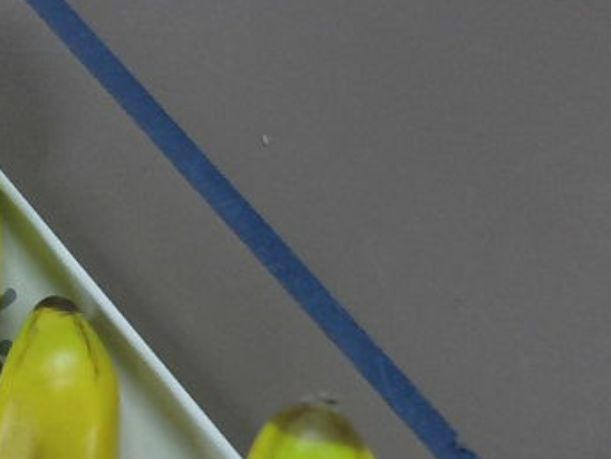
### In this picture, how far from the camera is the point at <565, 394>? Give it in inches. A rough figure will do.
10 in

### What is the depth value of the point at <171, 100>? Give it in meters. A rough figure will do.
0.27 m

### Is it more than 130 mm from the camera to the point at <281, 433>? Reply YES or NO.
YES

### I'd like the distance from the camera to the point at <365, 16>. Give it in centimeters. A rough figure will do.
28 cm

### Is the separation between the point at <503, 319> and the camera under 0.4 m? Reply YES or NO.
YES

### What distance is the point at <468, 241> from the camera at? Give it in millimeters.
267 mm

